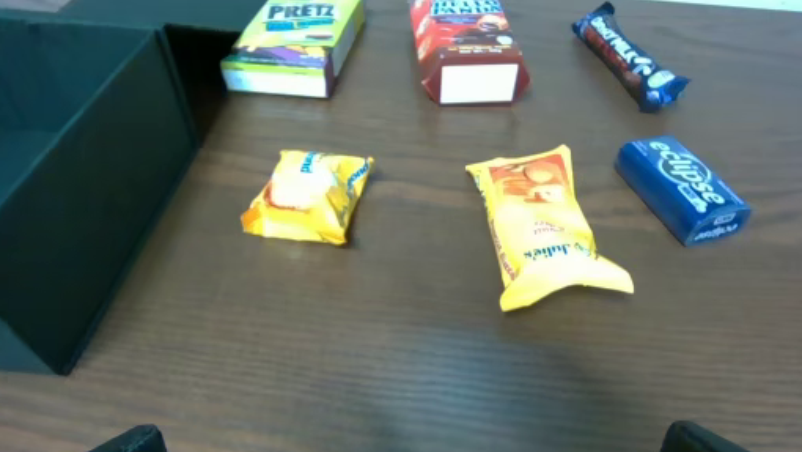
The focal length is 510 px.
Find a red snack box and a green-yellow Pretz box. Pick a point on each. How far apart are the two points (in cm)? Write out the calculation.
Red snack box: at (475, 73), depth ≈ 36.4 cm
Green-yellow Pretz box: at (293, 44), depth ≈ 38.2 cm
Difference across the image ≈ 13.8 cm
Depth difference = 38.2 - 36.4 = 1.8 cm
Straight-line distance = √(difference across the image² + depth difference²) = √(13.8² + 1.8²) = 13.9 cm
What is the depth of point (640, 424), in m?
0.23
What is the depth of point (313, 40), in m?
0.39
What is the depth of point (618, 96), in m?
0.40
